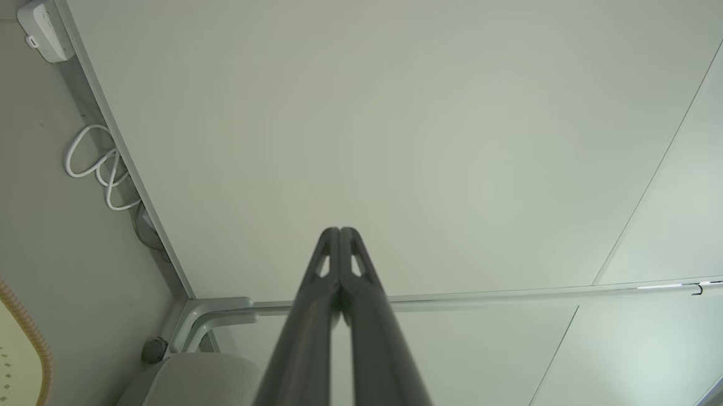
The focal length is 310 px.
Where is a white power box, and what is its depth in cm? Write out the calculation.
Location: (41, 30)
Edges: (25, 40), (63, 24)
Size in pixels = √((63 - 25)² + (40 - 24)²) = 41 px
Actual size ≈ 6.5 cm
Distance = focal length × actual size / size in pixels = 310 × 6.5 / 41 = 49.1 cm
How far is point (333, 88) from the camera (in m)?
0.571
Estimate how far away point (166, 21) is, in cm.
50.3
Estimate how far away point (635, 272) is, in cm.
84.3
